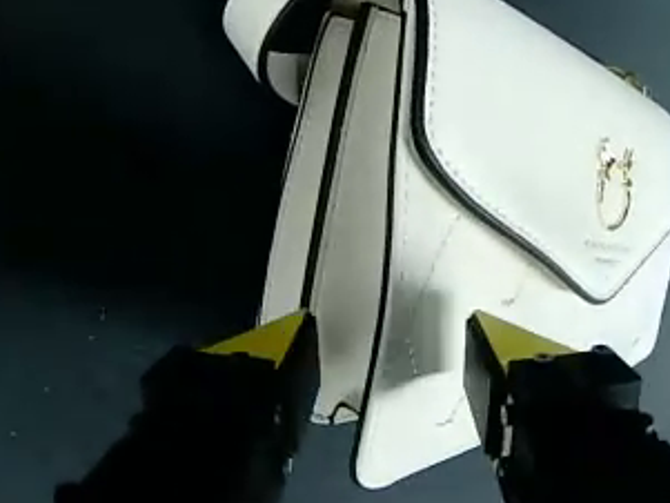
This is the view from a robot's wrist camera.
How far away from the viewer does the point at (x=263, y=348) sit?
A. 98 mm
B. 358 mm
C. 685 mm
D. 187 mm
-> A. 98 mm
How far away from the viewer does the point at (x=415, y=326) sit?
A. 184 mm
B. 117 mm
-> B. 117 mm
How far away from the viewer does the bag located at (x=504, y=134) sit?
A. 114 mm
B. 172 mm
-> A. 114 mm
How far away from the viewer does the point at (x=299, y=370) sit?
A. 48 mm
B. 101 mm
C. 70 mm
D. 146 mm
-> B. 101 mm
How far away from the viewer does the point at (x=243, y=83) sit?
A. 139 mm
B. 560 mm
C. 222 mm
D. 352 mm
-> A. 139 mm
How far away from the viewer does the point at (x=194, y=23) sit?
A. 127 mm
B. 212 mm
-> A. 127 mm
